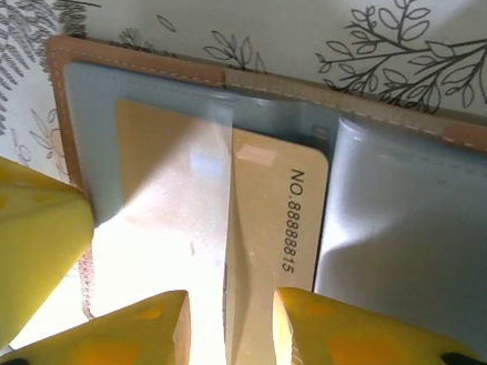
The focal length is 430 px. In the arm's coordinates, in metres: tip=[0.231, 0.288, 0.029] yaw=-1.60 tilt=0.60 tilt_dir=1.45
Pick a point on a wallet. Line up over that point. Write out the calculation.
Wallet: pixel (442, 225)
Going straight down, the gripper lands at: (260, 279)
Error right in the image ≈ 0.035 m
Error up in the image ≈ 0.028 m
Image right, in the arm's axes = (cos(yaw), sin(yaw)) = (cos(-1.60), sin(-1.60)) = (-0.029, -1.000)
Image up, in the arm's axes = (-sin(yaw), cos(yaw)) = (1.000, -0.029)
Move = error right · image right + error up · image up = 0.035 · (-0.029, -1.000) + 0.028 · (1.000, -0.029) = (0.027, -0.036) m
New position = tip + move = (0.231, 0.288) + (0.027, -0.036) = (0.258, 0.252) m
Length of the move = √(0.027² + (-0.036)²) = 0.045 m
Lined up before moving (within 0.02 m)? 0.045 ≥ 0.02, so no
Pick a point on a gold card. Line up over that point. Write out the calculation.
Gold card: pixel (280, 183)
Going straight down, the gripper lands at: (260, 279)
Error right in the image ≈ 0.005 m
Error up in the image ≈ 0.027 m
Image right, in the arm's axes = (cos(yaw), sin(yaw)) = (cos(-1.60), sin(-1.60)) = (-0.029, -1.000)
Image up, in the arm's axes = (-sin(yaw), cos(yaw)) = (1.000, -0.029)
Move = error right · image right + error up · image up = 0.005 · (-0.029, -1.000) + 0.027 · (1.000, -0.029) = (0.027, -0.006) m
New position = tip + move = (0.231, 0.288) + (0.027, -0.006) = (0.258, 0.282) m
Length of the move = √(0.027² + (-0.006)²) = 0.028 m
Lined up before moving (within 0.02 m)? 0.028 ≥ 0.02, so no
